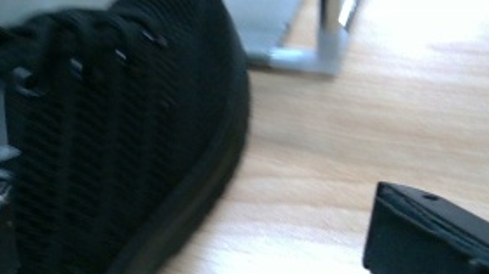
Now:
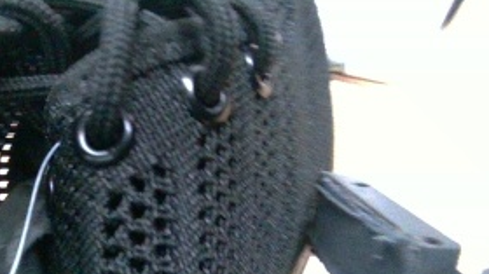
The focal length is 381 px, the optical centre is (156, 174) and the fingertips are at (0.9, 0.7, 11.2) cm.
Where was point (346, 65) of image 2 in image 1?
[272, 60]
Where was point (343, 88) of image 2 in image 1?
[270, 78]
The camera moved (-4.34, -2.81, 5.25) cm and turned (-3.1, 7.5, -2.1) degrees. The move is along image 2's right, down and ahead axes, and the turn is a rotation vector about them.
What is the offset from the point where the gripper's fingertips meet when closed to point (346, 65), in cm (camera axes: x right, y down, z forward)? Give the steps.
In image 1: (272, 60)
Lens distortion: small
Without the rotation = (272, 60) rotated by (3.1, -7.5, 2.1) degrees = (225, 45)
Shift in x = 225 − 346 = -121 px
Pixels from centre = 225 − 156 = 69 px
Depth = (focal length × move right − pixels from centre × move ahead) ÷ shift = (381 × (-4.34) − 69 × 5.25) ÷ (-121) = (-1653.54 − 362.25) ÷ (-121) = -2015.79 ÷ (-121) = 16.7 cm
Right of the camera = (x − centre x) × depth ÷ focal length = (346 − 156) × 16.7 ÷ 381 = 8.3 cm
Down from the camera = (y − centre y) × depth ÷ focal length = (65 − 174) × 16.7 ÷ 381 = -4.8 cm
From the fingertips = (right, down, depth) − fingertips = (8.3, -4.8, 16.7) − (0.9, 0.7, 11.2) = (7.4, -5.5, 5.5) cm
Between the fingers? no
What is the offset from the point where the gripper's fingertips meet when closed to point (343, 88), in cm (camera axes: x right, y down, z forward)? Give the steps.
In image 1: (270, 78)
Lens distortion: small
Without the rotation = (270, 78) rotated by (3.1, -7.5, 2.1) degrees = (222, 62)
Shift in x = 222 − 343 = -121 px
Pixels from centre = 222 − 156 = 66 px
Depth = (focal length × move right − pixels from centre × move ahead) ÷ shift = (381 × (-4.34) − 66 × 5.25) ÷ (-121) = (-1653.54 − 346.5) ÷ (-121) = -2000.04 ÷ (-121) = 16.5 cm
Right of the camera = (x − centre x) × depth ÷ focal length = (343 − 156) × 16.5 ÷ 381 = 8.1 cm
Down from the camera = (y − centre y) × depth ÷ focal length = (88 − 174) × 16.5 ÷ 381 = -3.7 cm
From the fingertips = (right, down, depth) − fingertips = (8.1, -3.7, 16.5) − (0.9, 0.7, 11.2) = (7.2, -4.4, 5.3) cm
Between the fingers? no
